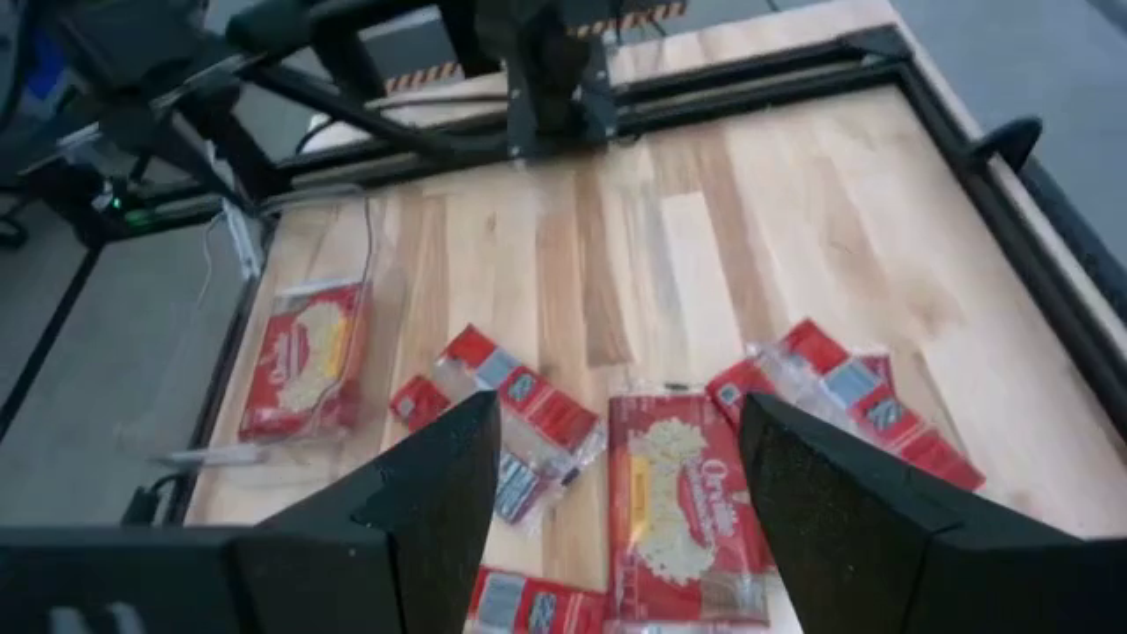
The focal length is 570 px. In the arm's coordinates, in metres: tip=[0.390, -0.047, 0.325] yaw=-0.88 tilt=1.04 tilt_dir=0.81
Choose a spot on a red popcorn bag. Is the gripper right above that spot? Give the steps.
Red popcorn bag: pixel (522, 604)
Spot straight below the gripper: below the picture
Error right in the picture ≈ -0.110 m
Error up in the picture ≈ 0.035 m
Picture right, in the arm's axes = (cos(yaw), sin(yaw)) = (cos(-0.88), sin(-0.88)) = (0.637, -0.771)
Picture up, in the arm's axes = (-sin(yaw), cos(yaw)) = (0.771, 0.637)
Move = error right * picture right + error up * picture up = -0.110 * (0.637, -0.771) + 0.035 * (0.771, 0.637) = (-0.043, 0.107) m
Target = tip + move = (0.390, -0.047) + (-0.043, 0.107) = (0.347, 0.060) m
Distance to move = sqrt((-0.043)^2 + 0.107^2) = 0.115 m
Lined up (within 0.02 m)? 0.115 >= 0.02, so no
